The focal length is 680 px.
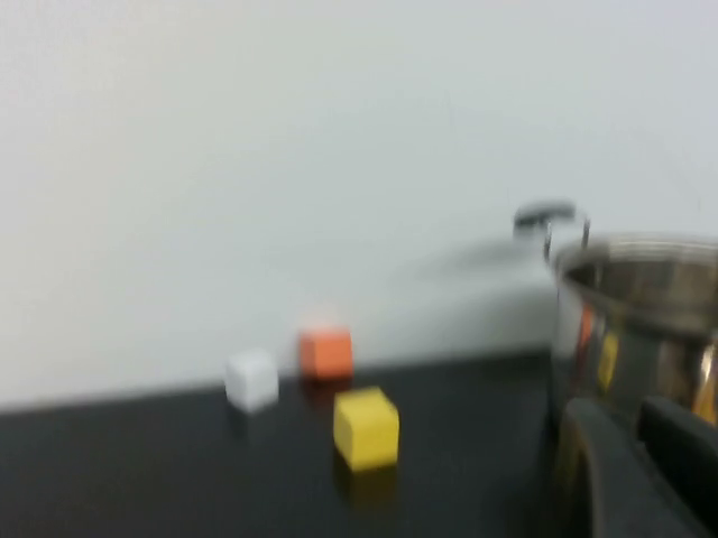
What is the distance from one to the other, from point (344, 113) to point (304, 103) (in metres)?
0.035

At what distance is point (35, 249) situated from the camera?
529mm

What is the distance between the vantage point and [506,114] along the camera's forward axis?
0.596 meters

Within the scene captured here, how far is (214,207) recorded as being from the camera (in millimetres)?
555

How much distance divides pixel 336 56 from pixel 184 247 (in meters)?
0.197

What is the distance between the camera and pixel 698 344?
1.327ft

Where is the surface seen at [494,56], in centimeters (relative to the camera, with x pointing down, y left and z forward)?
(-18.7, -11.8, 57.5)

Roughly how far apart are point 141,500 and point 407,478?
0.598 ft

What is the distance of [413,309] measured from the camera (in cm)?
63.8

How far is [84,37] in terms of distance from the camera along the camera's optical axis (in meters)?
0.490

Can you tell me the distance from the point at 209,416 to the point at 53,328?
14.4 centimetres

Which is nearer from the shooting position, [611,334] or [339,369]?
[611,334]

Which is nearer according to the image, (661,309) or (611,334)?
(611,334)

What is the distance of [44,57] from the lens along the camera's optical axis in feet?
1.601

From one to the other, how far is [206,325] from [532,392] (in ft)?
0.956

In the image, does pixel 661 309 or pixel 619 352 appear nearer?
pixel 619 352

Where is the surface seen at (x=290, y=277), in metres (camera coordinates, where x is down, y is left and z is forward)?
(0.000, 0.057, 0.593)

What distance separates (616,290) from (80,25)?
48.4 cm

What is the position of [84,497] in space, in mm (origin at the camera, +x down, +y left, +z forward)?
(148, 182, 460)

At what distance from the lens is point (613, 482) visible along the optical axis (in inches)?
3.28

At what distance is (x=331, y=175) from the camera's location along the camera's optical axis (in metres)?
0.572
